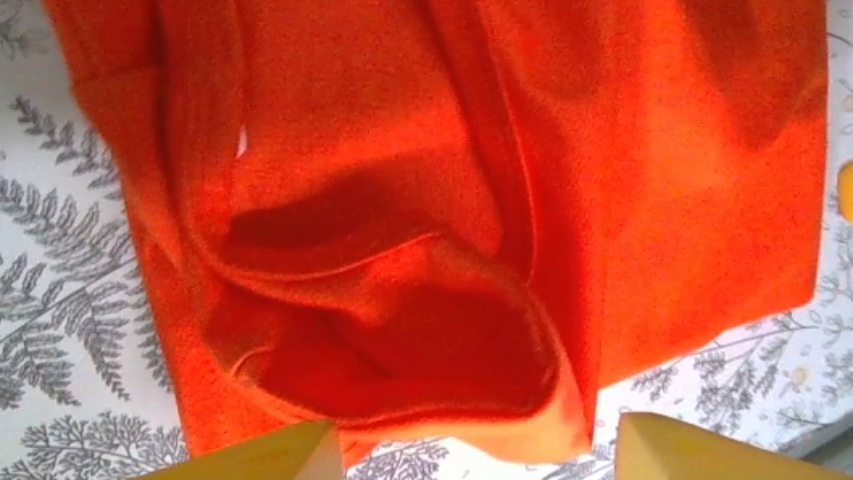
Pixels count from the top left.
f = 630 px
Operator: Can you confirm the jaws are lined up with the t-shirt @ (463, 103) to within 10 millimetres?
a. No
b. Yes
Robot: a.
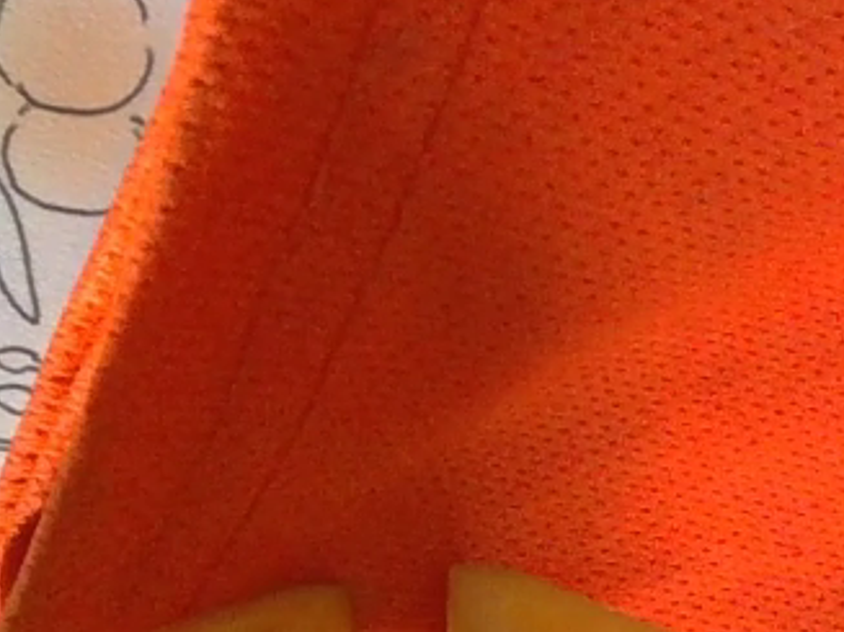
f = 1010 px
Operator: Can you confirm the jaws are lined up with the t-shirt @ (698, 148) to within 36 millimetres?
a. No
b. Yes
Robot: a.
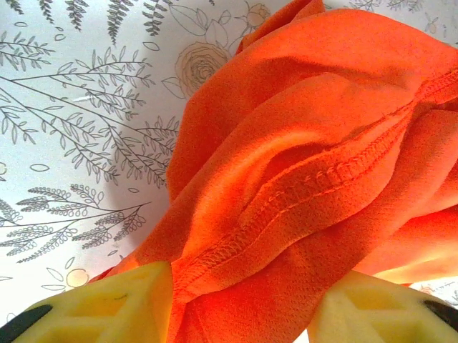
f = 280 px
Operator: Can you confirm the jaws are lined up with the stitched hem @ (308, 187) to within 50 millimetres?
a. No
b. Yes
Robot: b.
